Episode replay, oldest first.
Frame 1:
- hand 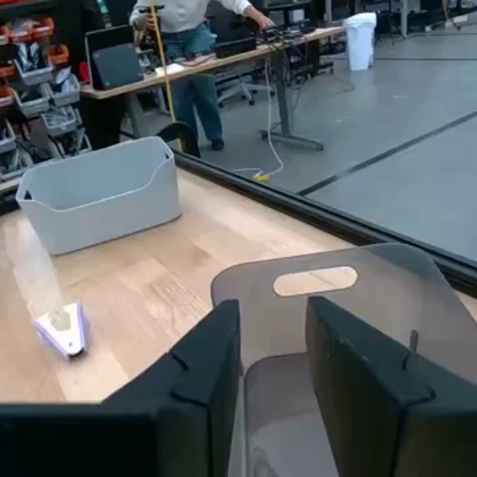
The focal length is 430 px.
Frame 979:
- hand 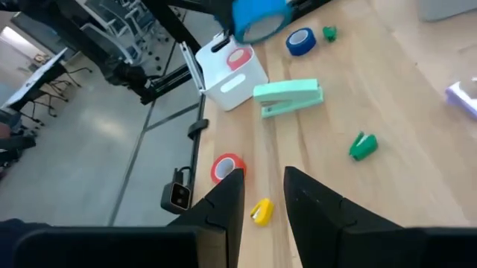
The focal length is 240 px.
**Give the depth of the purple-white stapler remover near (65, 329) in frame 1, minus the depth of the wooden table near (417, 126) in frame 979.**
70 millimeters.

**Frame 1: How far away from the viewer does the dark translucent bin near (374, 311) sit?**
263 millimeters.

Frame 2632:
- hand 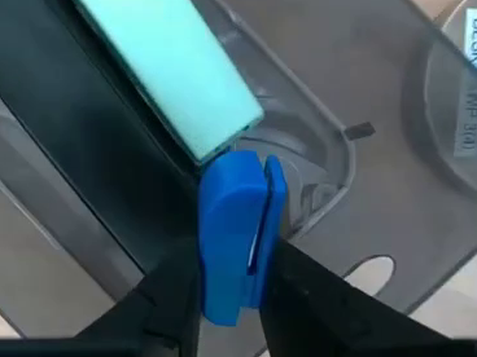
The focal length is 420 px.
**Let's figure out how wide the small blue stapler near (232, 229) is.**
17 millimeters.

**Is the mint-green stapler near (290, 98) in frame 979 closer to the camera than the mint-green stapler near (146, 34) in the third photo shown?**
No.

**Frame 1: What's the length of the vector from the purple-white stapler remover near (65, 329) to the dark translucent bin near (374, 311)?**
263 millimeters.

